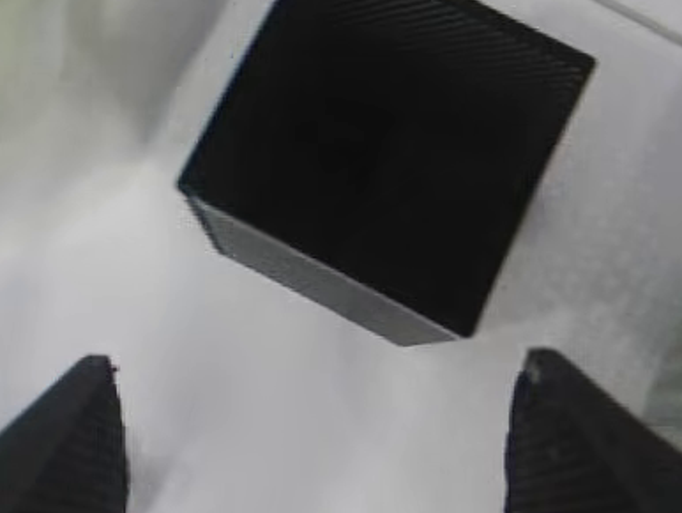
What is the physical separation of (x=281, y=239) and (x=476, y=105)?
0.180 feet

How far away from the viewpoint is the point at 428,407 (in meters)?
0.290

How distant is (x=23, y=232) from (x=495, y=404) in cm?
16.7

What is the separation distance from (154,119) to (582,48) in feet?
0.509

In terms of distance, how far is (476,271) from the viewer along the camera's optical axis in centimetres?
19.1

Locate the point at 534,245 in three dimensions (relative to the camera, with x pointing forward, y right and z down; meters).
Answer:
(0.300, 0.066, -0.004)

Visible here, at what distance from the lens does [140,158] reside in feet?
0.970

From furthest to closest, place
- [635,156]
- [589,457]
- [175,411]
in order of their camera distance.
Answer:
[635,156] > [175,411] > [589,457]

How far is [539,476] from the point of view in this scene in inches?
4.29

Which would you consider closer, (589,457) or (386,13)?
(589,457)

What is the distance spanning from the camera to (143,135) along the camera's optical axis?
29.7 centimetres

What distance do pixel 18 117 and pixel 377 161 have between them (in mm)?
156

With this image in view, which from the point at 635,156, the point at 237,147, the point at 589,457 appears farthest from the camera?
the point at 635,156

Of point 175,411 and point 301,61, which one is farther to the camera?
point 175,411

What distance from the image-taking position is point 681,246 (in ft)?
0.995

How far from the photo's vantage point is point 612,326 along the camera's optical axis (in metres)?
0.298

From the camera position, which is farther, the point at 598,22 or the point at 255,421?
the point at 598,22

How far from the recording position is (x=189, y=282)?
0.954ft

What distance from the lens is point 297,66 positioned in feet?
0.650

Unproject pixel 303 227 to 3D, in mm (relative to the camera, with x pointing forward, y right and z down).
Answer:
(192, -8, -6)

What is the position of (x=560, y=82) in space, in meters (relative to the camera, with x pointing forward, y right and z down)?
(0.199, 0.051, -0.040)

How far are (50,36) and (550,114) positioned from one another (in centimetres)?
17.2

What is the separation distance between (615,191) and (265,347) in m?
0.133
